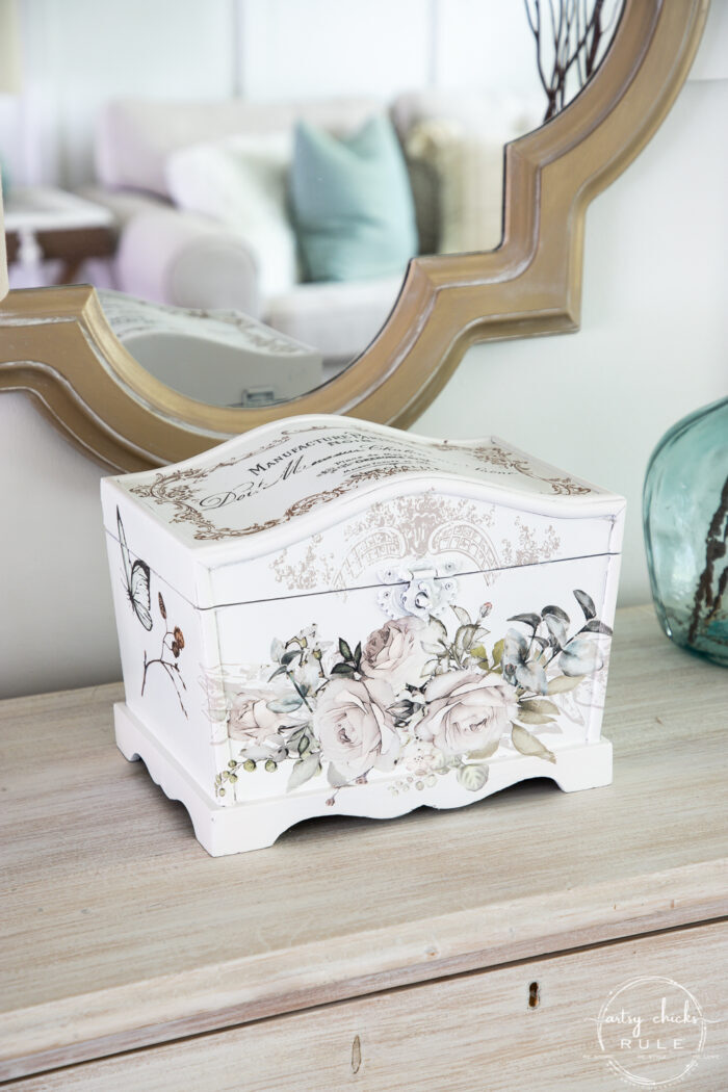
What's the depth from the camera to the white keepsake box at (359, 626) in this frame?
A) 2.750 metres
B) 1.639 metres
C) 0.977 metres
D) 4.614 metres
C
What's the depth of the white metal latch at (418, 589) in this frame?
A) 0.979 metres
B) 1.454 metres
A
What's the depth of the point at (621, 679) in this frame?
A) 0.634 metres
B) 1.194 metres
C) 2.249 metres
B
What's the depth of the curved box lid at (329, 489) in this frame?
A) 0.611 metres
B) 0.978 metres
B
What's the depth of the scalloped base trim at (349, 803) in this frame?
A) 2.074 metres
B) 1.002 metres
B
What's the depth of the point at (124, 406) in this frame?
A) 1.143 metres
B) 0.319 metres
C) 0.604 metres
A
